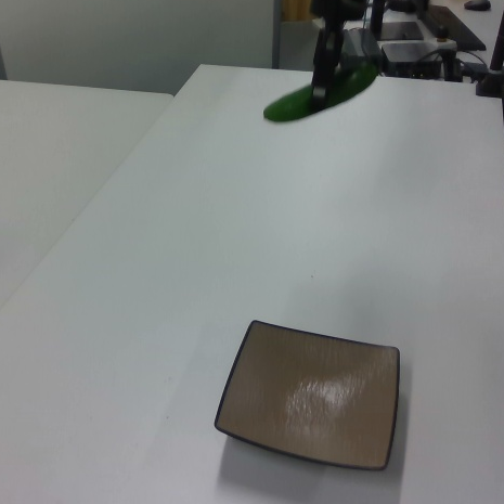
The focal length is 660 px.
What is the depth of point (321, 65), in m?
0.891
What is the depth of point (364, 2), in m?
0.882
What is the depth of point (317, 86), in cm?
93.0
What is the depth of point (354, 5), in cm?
87.2
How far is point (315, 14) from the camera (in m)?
0.893
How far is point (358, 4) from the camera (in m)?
0.874
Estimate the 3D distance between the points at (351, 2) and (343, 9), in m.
0.013
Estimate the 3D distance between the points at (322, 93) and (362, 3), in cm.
12.7
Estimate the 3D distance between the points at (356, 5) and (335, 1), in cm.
2.8
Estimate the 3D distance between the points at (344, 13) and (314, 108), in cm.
13.7
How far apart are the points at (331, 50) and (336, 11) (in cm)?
5.3
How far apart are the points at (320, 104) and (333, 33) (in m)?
0.100
